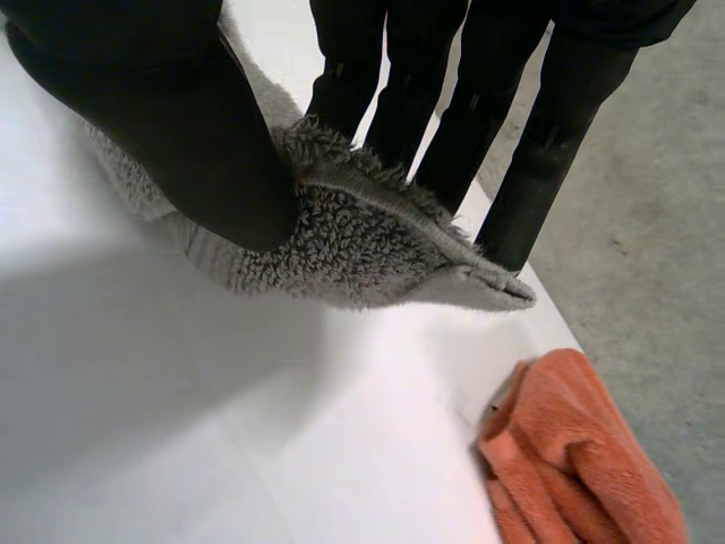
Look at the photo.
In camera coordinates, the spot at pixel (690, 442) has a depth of 58.0cm.
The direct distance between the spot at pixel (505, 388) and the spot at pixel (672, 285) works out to 34.3cm.
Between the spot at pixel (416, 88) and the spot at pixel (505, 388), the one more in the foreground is the spot at pixel (416, 88).
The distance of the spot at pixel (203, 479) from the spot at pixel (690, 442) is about 66.3cm.
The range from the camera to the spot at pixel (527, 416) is 27.2cm.
